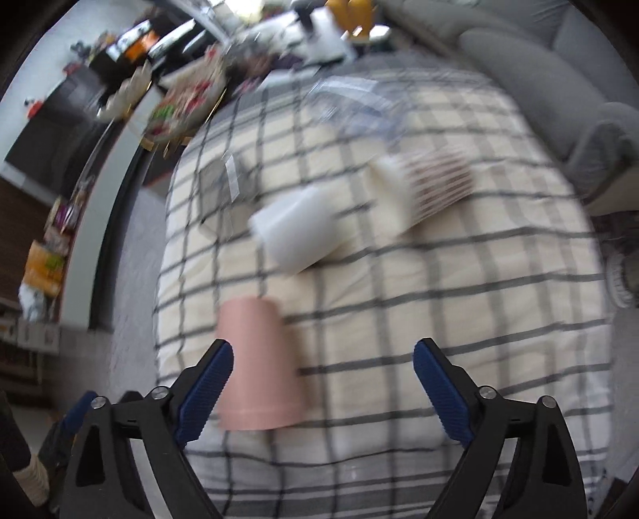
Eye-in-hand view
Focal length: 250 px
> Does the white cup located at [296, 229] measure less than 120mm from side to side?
Yes
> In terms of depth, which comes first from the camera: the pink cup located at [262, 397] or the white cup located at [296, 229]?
The pink cup
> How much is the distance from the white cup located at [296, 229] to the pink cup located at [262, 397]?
127mm
